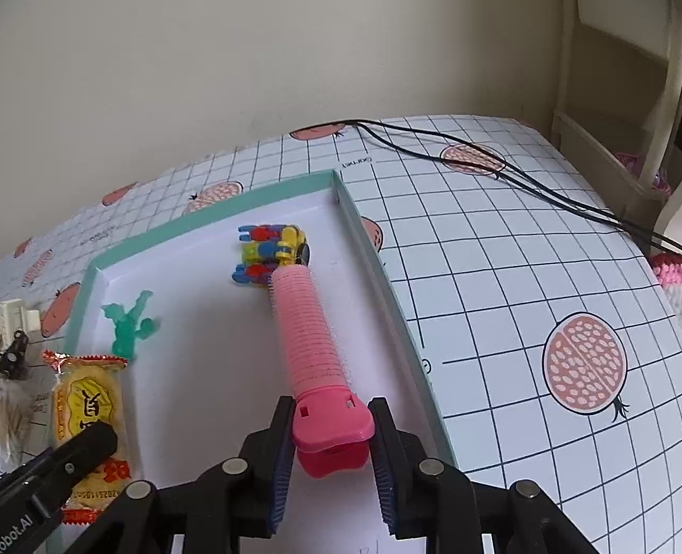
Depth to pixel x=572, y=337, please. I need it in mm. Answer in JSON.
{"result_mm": 157}
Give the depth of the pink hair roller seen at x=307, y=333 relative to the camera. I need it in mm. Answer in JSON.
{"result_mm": 135}
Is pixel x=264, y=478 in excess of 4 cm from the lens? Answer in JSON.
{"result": true}
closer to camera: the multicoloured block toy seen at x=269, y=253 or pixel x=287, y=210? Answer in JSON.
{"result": "multicoloured block toy seen at x=269, y=253"}
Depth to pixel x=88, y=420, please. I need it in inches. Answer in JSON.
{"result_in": 4.7}
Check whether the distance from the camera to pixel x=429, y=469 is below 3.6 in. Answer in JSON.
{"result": true}
